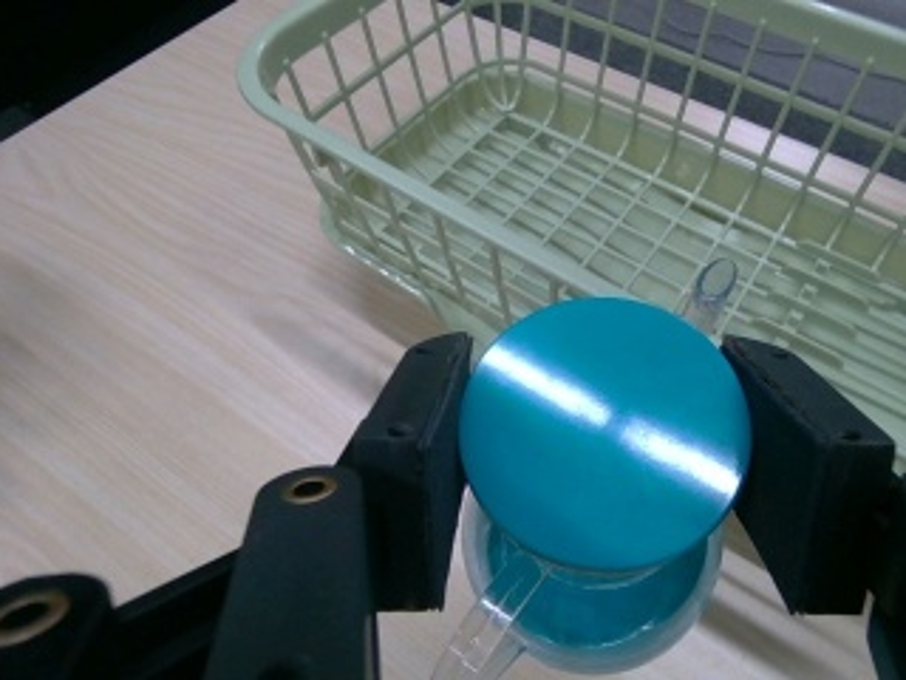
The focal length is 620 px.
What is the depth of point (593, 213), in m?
0.41
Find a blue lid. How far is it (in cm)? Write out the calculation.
Location: (601, 420)
Endpoints: (460, 434), (748, 434)
Span in pixels = 748 − 460 = 288 px
Physical span ≈ 3.7 cm
Distance from the camera = focal length × physical span ÷ span in pixels = 620 × 3.7 ÷ 288 = 8.0 cm
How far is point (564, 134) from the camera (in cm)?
44.5
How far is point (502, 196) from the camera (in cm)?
40.3
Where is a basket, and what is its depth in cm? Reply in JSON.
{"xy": [556, 148], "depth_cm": 43.5}
